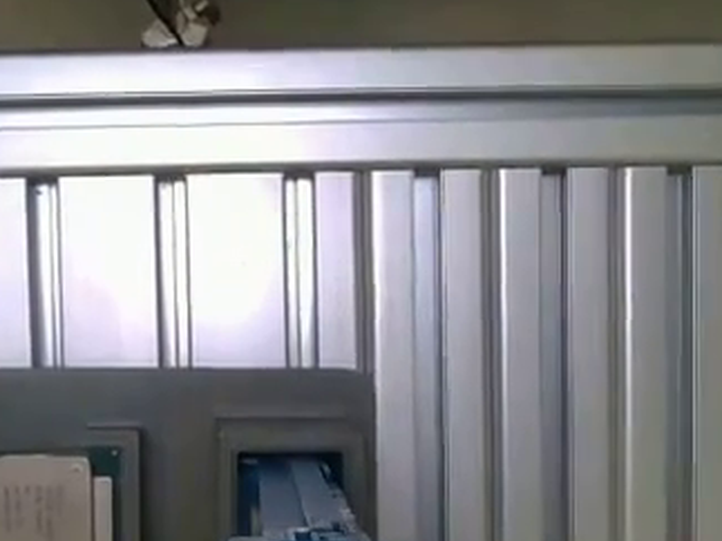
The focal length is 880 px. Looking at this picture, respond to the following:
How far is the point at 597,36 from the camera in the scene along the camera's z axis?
118.1 centimetres

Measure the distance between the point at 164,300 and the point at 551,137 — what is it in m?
0.13

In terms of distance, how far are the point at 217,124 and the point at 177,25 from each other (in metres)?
0.51

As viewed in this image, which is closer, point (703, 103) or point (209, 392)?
point (209, 392)

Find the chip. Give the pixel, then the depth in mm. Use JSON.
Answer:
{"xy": [30, 526], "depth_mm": 238}

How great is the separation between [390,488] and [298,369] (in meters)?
0.05

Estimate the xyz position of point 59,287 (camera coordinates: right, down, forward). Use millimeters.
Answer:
(-93, 5, 262)

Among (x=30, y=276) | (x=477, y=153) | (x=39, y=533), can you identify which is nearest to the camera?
(x=39, y=533)

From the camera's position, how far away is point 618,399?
286 mm

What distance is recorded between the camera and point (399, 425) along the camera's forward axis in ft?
0.90

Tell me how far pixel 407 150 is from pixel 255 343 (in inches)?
2.97

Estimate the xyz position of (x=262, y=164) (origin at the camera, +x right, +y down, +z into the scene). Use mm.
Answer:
(-31, -32, 274)

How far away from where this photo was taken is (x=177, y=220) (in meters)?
0.27

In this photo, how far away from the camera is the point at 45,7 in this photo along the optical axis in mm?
1079

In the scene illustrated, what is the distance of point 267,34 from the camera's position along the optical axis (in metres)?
1.11

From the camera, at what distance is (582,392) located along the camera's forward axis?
0.28 m

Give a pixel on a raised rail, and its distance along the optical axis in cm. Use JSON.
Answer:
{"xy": [249, 110], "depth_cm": 27.6}

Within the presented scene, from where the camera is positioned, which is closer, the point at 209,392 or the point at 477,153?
the point at 209,392

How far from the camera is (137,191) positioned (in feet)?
0.88
